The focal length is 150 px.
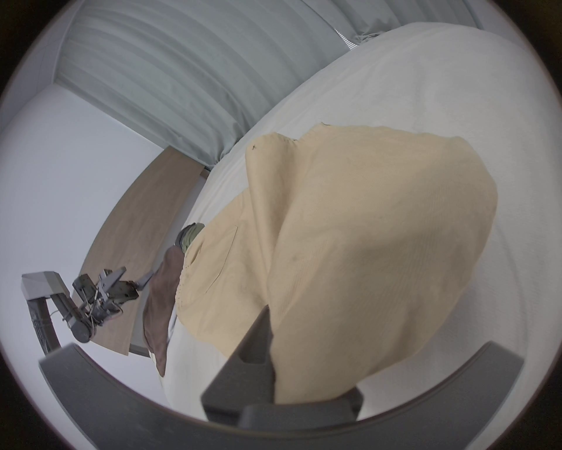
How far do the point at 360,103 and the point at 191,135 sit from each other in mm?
1325

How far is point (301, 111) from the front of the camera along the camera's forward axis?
0.369 metres

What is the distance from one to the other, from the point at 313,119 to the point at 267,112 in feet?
2.920

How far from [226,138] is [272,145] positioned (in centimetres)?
119.1

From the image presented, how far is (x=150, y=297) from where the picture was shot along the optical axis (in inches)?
15.12

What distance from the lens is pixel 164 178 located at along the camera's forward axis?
949 mm

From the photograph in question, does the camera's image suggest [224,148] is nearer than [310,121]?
No

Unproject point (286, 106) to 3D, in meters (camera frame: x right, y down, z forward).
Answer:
(0.027, -0.525, 0.563)

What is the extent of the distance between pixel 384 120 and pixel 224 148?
1.289m

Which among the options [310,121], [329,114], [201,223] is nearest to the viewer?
[329,114]

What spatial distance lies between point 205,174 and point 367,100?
54.84 inches

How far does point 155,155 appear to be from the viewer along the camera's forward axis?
1002 mm

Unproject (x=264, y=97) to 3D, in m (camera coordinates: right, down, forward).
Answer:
(-0.110, -0.876, 0.850)

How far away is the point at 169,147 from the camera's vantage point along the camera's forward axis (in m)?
1.056

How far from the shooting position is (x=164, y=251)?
2.637ft

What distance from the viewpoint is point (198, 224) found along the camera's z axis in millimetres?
503

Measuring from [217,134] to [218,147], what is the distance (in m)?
0.117

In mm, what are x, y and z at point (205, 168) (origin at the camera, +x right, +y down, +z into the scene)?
(-694, -533, 1281)

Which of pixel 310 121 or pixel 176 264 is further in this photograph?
pixel 176 264

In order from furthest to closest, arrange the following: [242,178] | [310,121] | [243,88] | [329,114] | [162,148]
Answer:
[162,148]
[243,88]
[242,178]
[310,121]
[329,114]

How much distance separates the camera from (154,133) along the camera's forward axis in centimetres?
92.6

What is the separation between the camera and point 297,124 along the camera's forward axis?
32.4 cm

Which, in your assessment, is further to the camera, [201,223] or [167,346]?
[201,223]
